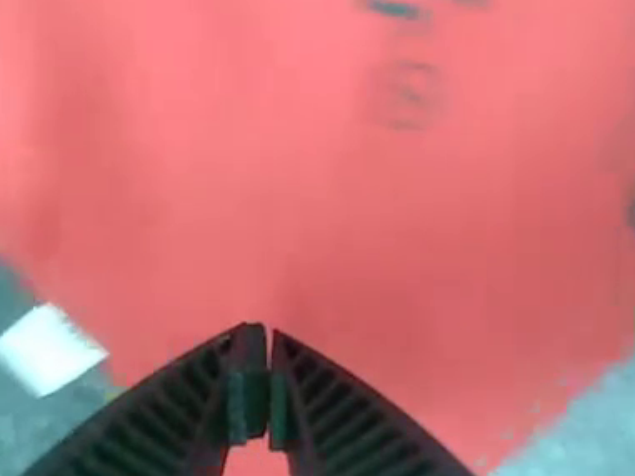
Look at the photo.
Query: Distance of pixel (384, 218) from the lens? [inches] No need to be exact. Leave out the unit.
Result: 6
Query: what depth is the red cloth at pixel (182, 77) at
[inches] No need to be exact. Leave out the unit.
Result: 6
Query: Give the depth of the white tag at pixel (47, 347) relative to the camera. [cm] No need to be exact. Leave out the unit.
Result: 17
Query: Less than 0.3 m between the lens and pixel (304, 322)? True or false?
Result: True
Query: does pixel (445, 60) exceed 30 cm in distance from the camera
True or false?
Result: False
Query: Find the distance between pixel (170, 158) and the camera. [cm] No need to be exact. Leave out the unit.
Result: 15
